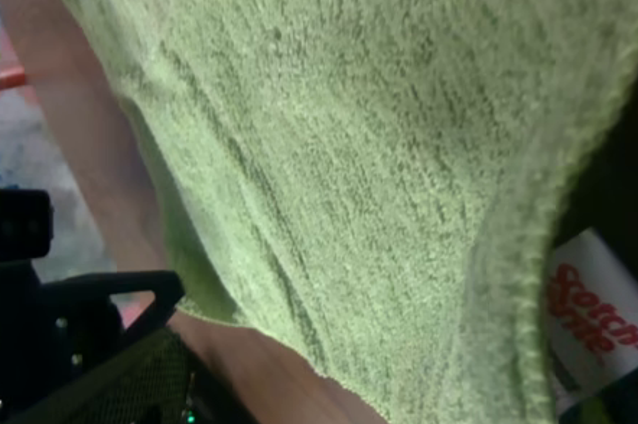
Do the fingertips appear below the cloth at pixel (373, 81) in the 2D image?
yep
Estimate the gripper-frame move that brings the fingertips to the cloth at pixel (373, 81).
right by 0.1 in; up by 2.0 in; forward by 1.4 in
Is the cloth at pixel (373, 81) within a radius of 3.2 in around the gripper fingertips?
yep
